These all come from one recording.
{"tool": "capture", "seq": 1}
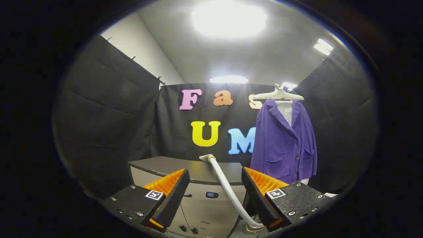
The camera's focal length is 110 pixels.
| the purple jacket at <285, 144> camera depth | 47.3 cm. |
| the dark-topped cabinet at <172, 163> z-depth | 48.9 cm. |
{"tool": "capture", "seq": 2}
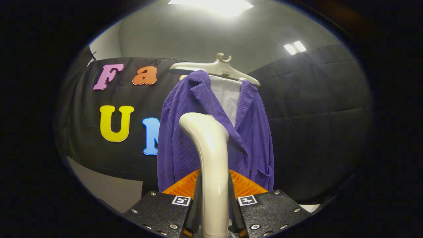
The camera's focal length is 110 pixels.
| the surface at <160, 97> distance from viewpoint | 73.5 cm. |
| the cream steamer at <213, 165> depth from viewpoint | 11.0 cm. |
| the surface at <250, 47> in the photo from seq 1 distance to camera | 155.2 cm. |
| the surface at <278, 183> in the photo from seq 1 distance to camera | 8.2 cm. |
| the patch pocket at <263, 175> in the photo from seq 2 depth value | 28.6 cm. |
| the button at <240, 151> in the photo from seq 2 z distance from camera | 27.8 cm. |
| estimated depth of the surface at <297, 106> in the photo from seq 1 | 50.6 cm. |
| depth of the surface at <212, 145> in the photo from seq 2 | 11.8 cm. |
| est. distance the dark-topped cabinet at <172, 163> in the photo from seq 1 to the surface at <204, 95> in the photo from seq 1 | 95.8 cm. |
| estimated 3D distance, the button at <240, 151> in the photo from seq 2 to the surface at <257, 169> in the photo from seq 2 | 10.1 cm. |
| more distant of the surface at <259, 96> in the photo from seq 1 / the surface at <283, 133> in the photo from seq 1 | The surface at <259, 96> in the photo from seq 1. |
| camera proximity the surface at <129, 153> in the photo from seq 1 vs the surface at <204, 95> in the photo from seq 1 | The surface at <129, 153> in the photo from seq 1. |
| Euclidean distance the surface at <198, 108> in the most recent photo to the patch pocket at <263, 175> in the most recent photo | 31.2 cm. |
